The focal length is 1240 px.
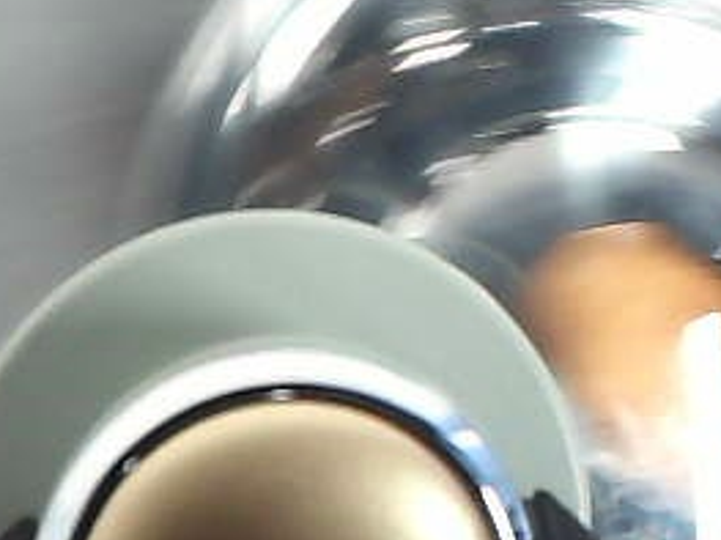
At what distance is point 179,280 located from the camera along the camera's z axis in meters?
0.125

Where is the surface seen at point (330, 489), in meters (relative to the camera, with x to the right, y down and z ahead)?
(-0.003, 0.019, 0.106)

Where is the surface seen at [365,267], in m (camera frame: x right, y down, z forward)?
(0.001, 0.000, 0.128)

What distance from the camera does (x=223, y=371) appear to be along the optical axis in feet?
0.356

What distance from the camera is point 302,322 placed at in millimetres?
121

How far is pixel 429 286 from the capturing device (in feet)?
0.429

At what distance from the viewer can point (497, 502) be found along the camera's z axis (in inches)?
4.24

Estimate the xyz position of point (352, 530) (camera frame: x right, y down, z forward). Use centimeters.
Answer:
(-0.1, 2.2, 10.5)

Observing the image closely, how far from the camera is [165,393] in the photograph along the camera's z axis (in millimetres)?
108

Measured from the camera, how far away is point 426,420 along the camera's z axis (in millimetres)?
108

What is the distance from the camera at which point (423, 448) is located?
107mm

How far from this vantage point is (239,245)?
126 millimetres
